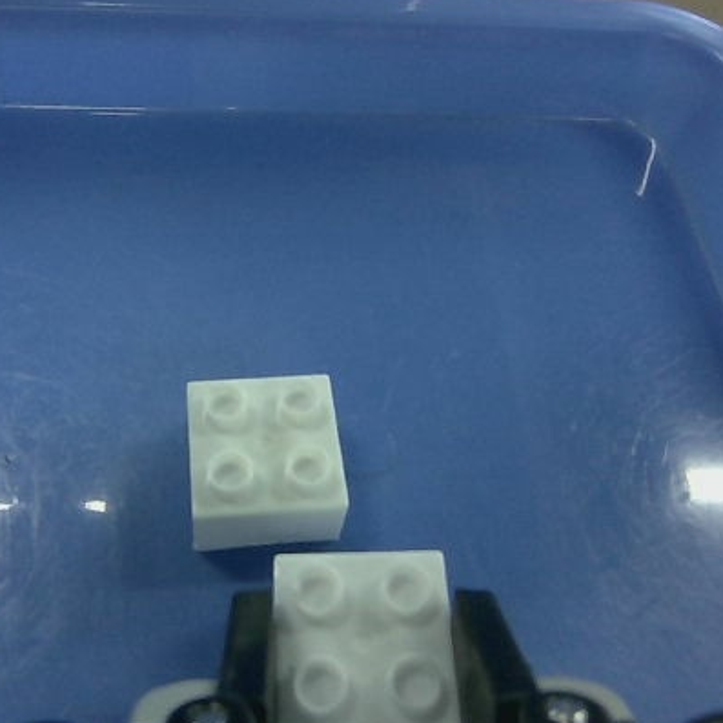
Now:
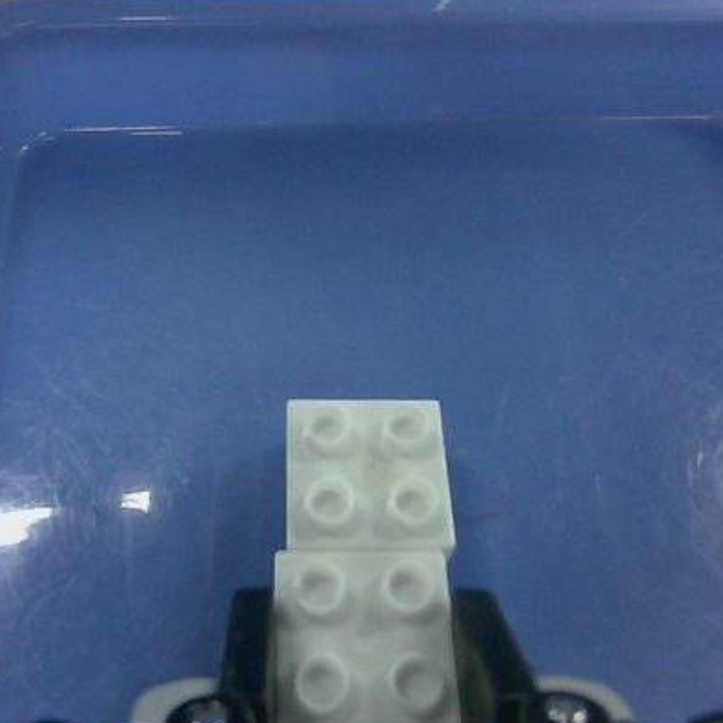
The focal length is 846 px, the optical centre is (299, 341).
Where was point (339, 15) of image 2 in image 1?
[264, 9]
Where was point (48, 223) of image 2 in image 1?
out of view
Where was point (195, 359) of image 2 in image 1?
[113, 325]
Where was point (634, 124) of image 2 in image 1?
[542, 124]
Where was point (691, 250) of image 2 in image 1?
[584, 241]
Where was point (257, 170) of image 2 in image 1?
[184, 152]
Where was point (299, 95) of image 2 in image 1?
[226, 83]
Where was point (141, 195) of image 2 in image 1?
[70, 171]
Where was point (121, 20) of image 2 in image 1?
[55, 5]
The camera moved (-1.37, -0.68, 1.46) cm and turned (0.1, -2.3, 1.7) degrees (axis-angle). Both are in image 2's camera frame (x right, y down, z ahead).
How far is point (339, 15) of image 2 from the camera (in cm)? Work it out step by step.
Match in image 1: (264, 9)
Lens distortion: small
Without the rotation = (264, 9) rotated by (-0.1, 2.3, -1.7) degrees = (288, 12)
Disparity in x = 288 − 339 = -51 px
Pixels from centre = 288 − 299 = -11 px
Depth = (focal length × move right − pixels from centre × move ahead) ÷ disparity = (846 × (-1.37) − (-11) × 1.46) ÷ (-51) = (-1159.02 − (-16.06)) ÷ (-51) = -1142.96 ÷ (-51) = 22.4 cm
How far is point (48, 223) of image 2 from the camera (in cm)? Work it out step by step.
Match in image 1: out of view, so can't triangulate
Depth ≈ 22.2 cm
